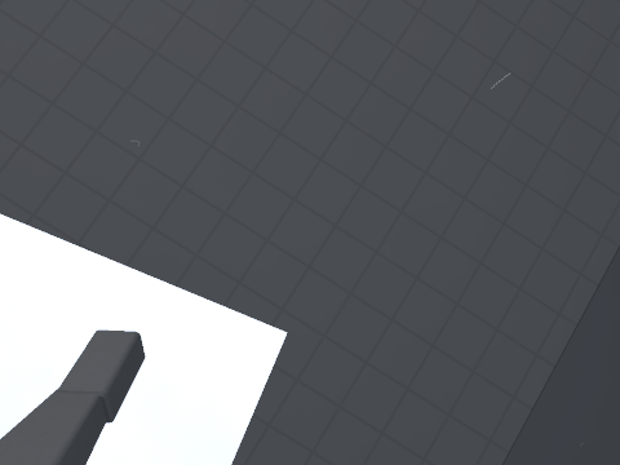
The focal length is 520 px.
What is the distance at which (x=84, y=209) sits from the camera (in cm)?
31.0

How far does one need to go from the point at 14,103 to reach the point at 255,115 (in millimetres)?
138

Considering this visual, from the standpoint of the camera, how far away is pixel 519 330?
313mm

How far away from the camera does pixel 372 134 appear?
322 millimetres

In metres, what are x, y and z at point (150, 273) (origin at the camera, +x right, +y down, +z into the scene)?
(-0.092, 0.024, 0.307)

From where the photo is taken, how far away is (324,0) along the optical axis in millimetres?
330

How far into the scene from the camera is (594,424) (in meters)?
1.03

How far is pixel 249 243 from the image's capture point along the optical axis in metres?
0.31

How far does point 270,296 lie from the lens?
0.31 meters

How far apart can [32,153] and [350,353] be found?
21.9 cm

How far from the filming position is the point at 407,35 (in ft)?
1.08

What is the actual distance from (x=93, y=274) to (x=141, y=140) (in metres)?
0.08

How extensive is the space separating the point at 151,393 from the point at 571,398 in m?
1.00

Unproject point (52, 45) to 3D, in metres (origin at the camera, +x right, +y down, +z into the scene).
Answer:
(-0.153, -0.111, 0.319)

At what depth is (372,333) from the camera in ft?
1.01

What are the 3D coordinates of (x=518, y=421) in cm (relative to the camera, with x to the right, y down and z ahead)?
(12.8, 11.6, 30.7)
